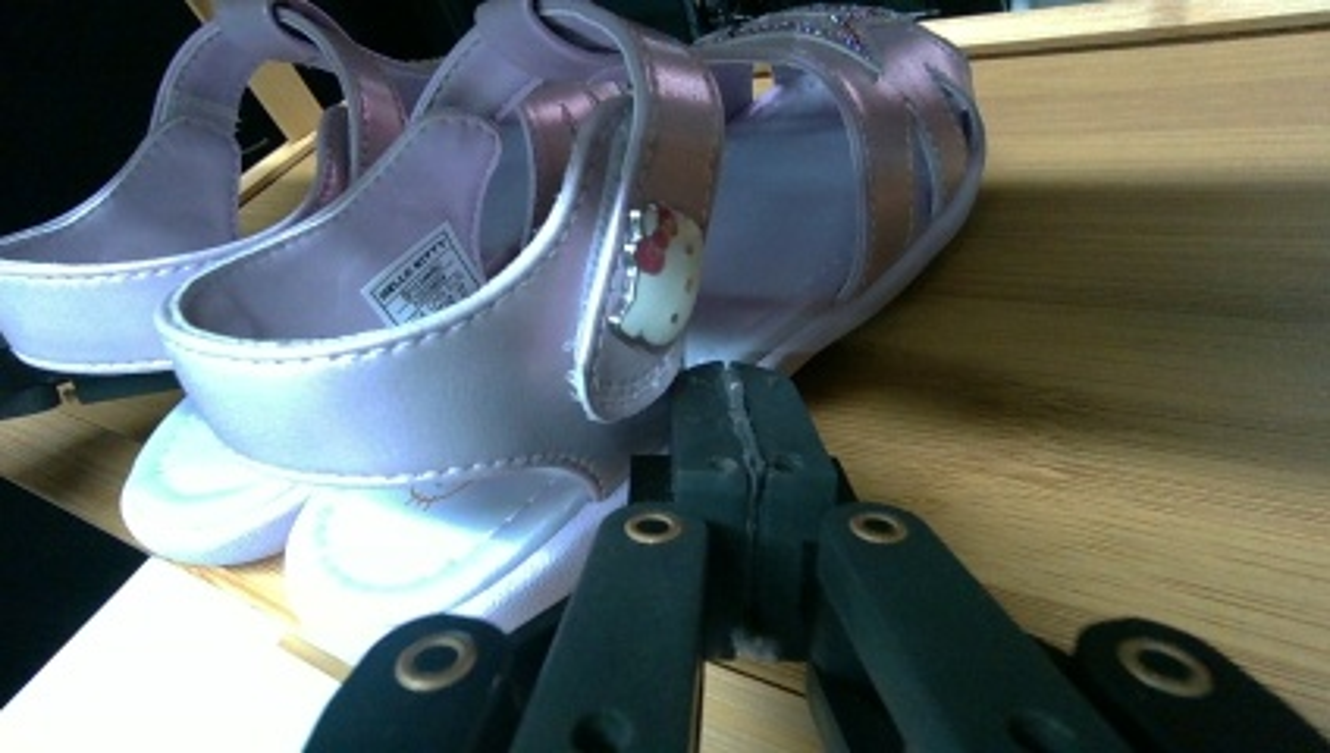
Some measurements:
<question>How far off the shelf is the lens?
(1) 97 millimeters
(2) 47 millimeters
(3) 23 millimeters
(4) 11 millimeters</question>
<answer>1</answer>
